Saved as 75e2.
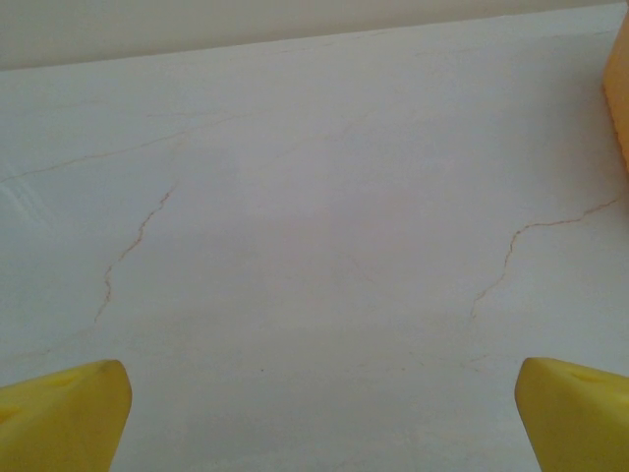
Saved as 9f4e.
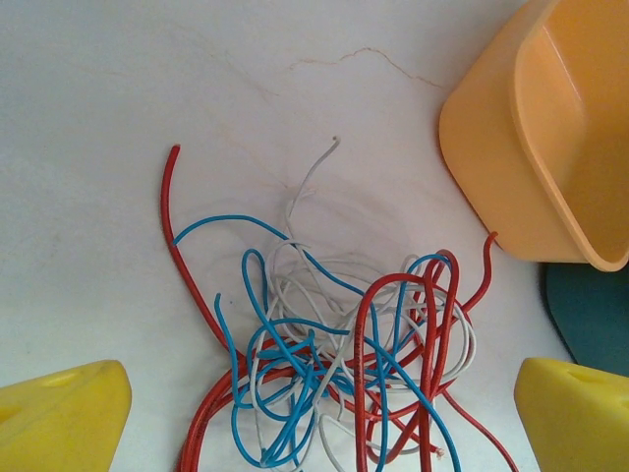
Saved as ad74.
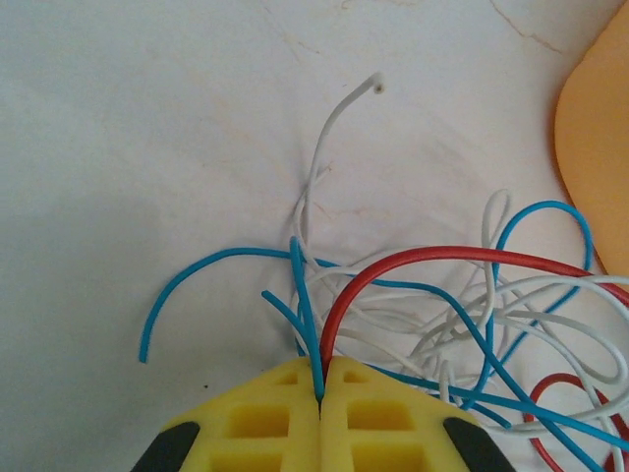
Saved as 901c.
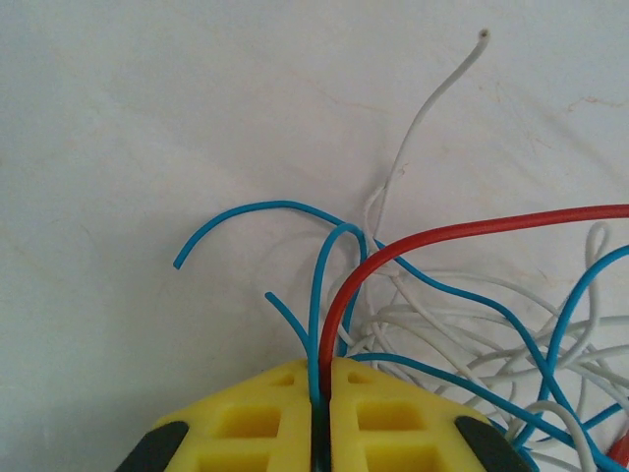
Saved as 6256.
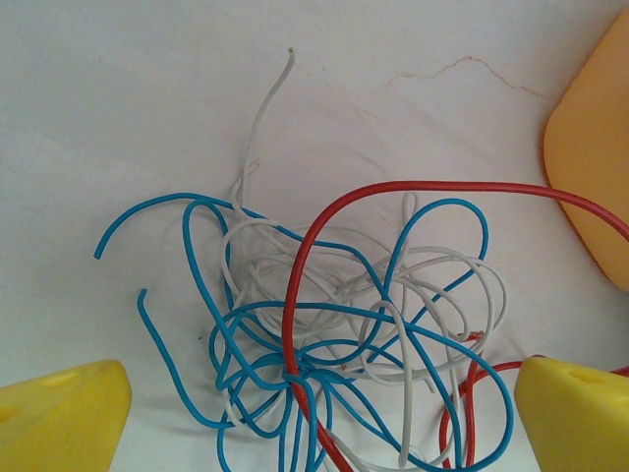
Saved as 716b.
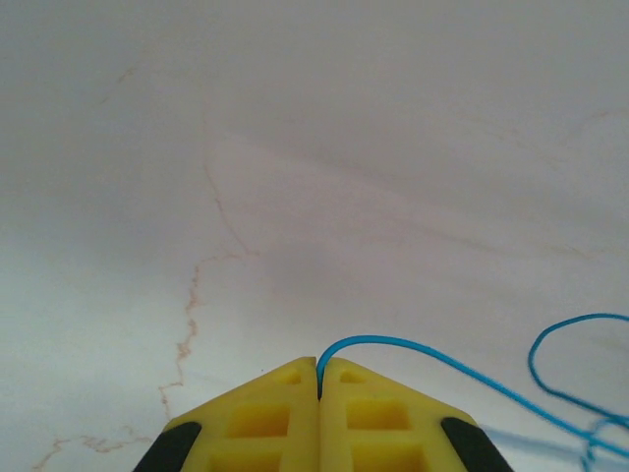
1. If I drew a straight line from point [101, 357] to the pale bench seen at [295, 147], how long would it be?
about 137 millimetres
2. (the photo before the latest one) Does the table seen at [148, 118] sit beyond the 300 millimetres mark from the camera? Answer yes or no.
no
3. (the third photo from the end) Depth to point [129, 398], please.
about 90 millimetres
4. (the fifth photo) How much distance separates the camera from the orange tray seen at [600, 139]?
about 194 millimetres
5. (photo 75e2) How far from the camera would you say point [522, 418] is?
about 93 millimetres
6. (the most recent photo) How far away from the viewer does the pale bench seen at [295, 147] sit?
about 193 millimetres
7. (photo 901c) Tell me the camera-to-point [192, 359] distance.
about 95 millimetres
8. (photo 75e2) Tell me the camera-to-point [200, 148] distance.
about 277 millimetres
